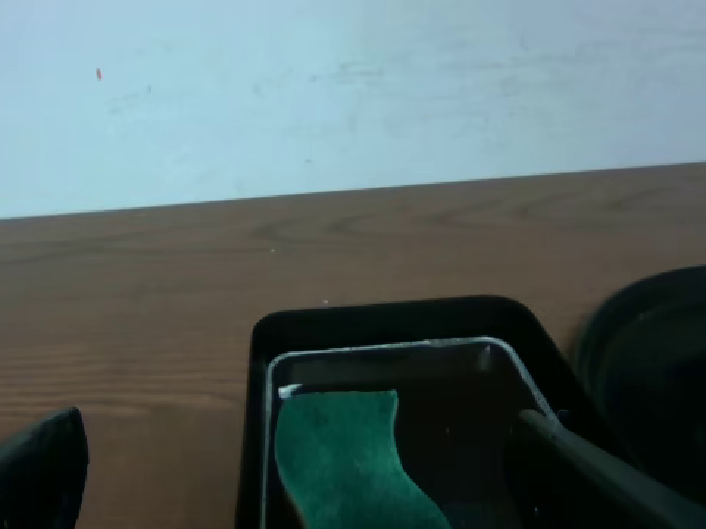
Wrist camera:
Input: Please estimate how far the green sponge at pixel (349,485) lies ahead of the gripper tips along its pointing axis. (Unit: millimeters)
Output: 88 millimeters
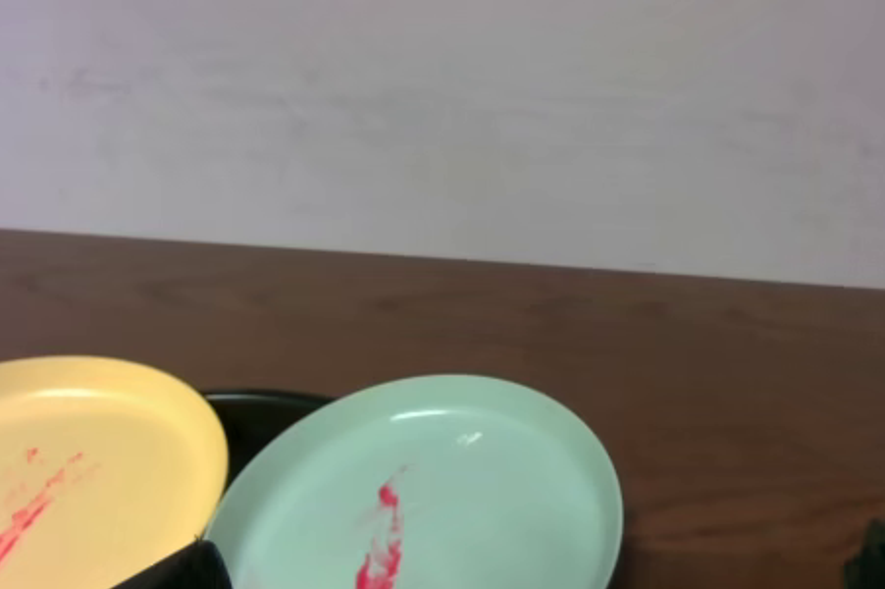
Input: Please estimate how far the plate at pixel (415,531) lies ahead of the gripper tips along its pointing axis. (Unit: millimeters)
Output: 155 millimeters
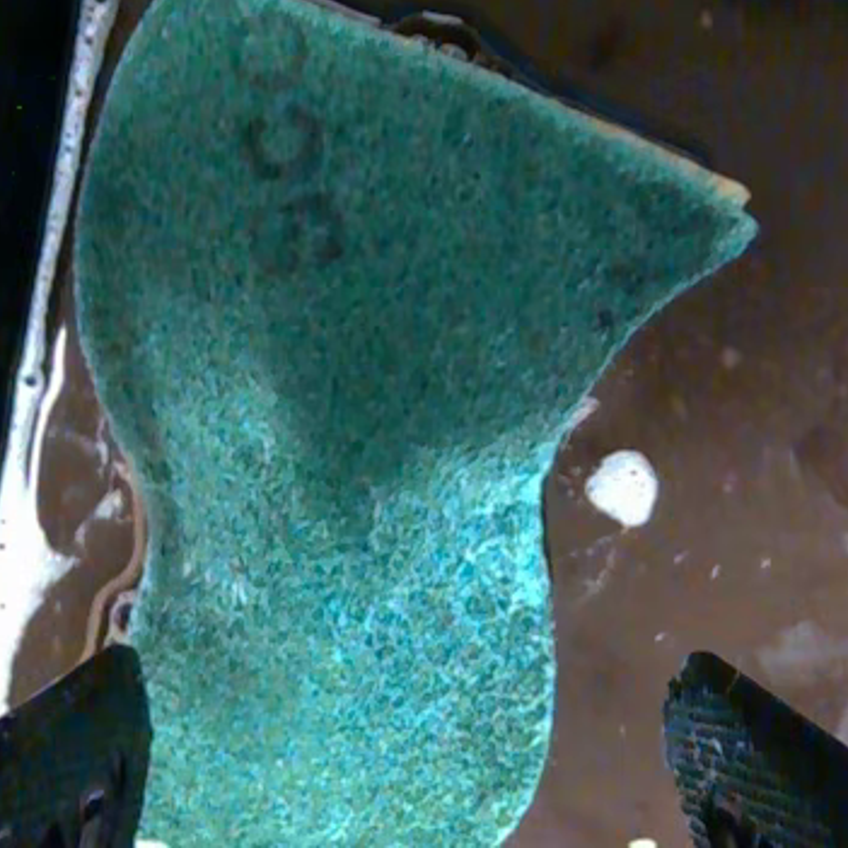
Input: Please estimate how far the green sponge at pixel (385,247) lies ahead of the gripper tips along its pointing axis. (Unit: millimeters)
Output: 32 millimeters
